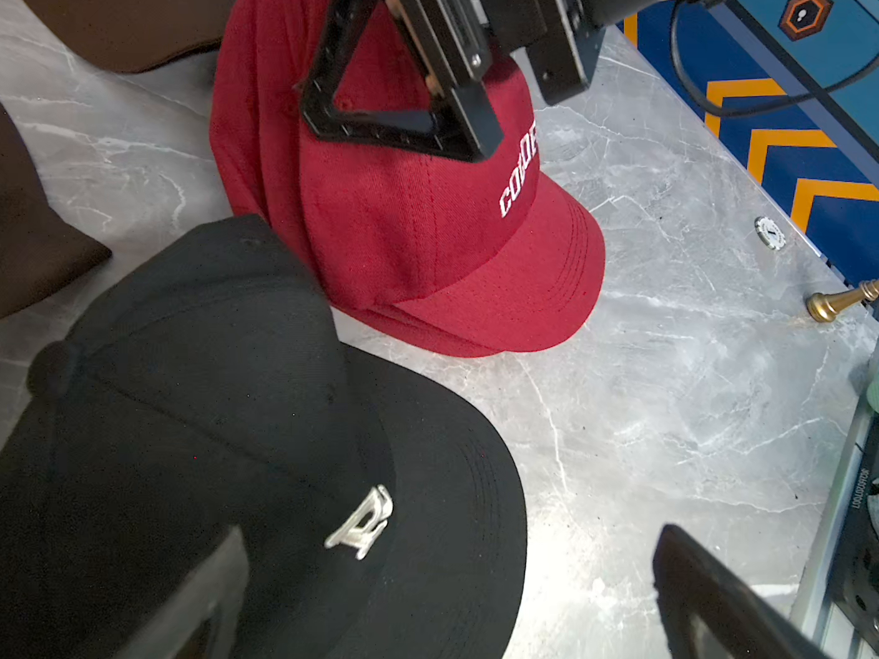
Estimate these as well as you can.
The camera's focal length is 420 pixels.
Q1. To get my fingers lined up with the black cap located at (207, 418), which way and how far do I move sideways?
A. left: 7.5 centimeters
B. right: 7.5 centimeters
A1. A

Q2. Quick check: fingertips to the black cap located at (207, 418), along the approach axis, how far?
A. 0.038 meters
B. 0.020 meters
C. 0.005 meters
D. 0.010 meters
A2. A

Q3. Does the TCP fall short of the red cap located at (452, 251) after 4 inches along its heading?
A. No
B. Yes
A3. B

